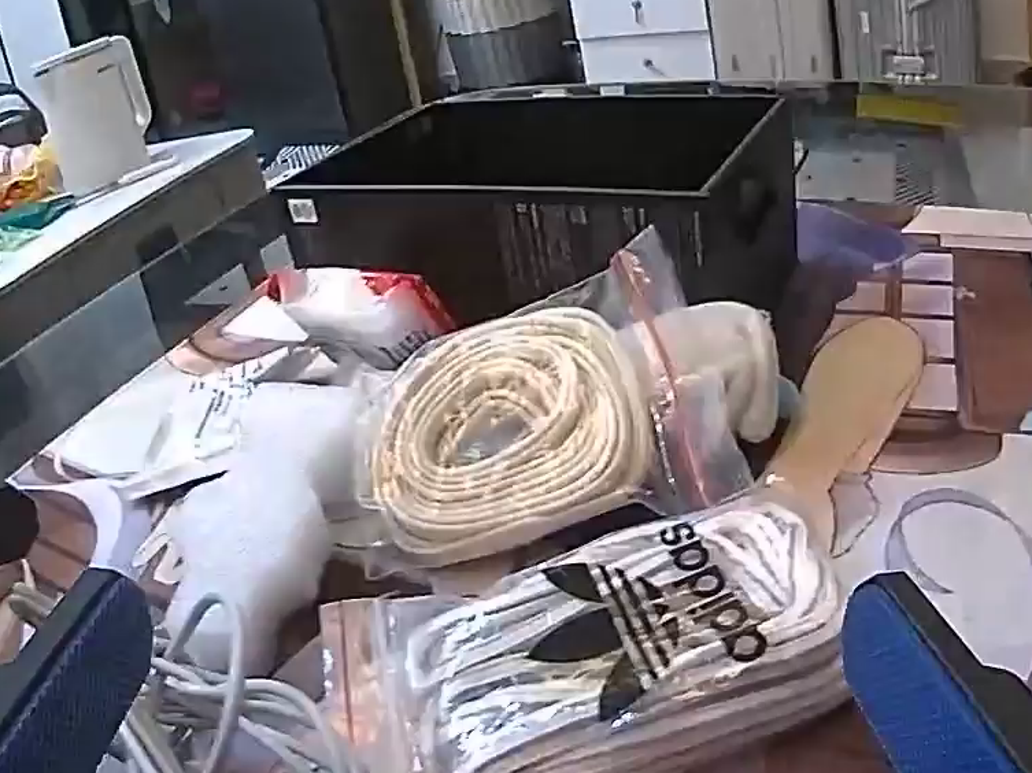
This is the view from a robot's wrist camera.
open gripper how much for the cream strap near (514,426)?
7.9 centimeters
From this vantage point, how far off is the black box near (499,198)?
26.9 centimeters
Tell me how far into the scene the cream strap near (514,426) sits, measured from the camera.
22.7 centimeters
